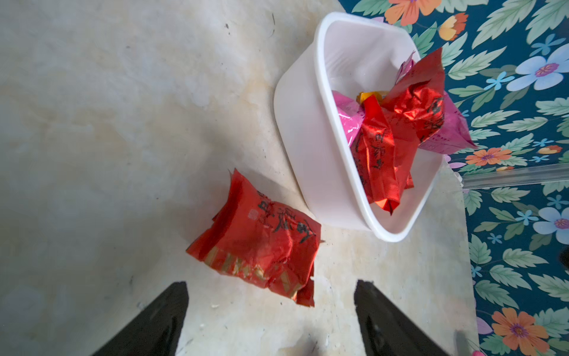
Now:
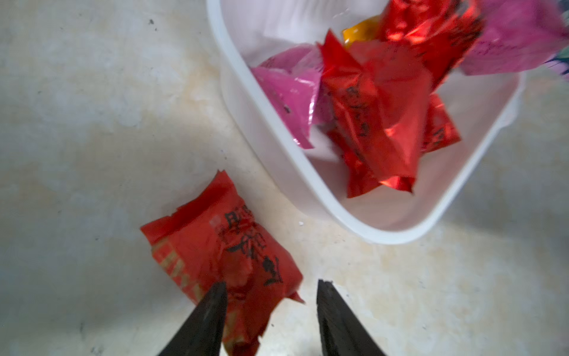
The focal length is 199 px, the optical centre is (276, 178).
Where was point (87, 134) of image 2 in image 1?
[163, 100]
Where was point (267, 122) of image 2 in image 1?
[339, 141]
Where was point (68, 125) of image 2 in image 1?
[148, 87]
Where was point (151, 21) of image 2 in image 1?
[226, 25]
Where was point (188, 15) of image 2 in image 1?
[253, 33]
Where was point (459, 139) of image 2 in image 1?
[412, 186]
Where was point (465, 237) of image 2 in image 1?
[397, 257]
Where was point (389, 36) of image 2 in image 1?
[395, 110]
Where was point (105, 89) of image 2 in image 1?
[184, 66]
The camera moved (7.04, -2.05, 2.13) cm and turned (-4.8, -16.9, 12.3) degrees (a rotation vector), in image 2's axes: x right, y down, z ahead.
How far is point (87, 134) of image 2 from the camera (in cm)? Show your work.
Match in image 1: (163, 100)
Lens distortion: small
Without the rotation = (163, 100) rotated by (4.8, 16.9, -12.3) degrees = (215, 109)
Disparity in x = 215 - 87 = 128 px
Pixels from centre = 215 - 276 = -61 px
Depth = (focal length * move right - pixels from centre * move ahead) / disparity = (199 * 7.04 - (-61) * 2.13) / 128 = (1400.96 - (-129.93)) / 128 = 1530.89 / 128 = 12.0 cm
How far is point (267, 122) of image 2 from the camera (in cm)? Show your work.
Match in image 1: (339, 141)
Lens distortion: small
Without the rotation = (339, 141) rotated by (4.8, 16.9, -12.3) degrees = (401, 95)
Disparity in x = 401 - 267 = 134 px
Pixels from centre = 401 - 276 = 125 px
Depth = (focal length * move right - pixels from centre * move ahead) / disparity = (199 * 7.04 - 125 * 2.13) / 134 = (1400.96 - 266.25) / 134 = 1134.71 / 134 = 8.5 cm
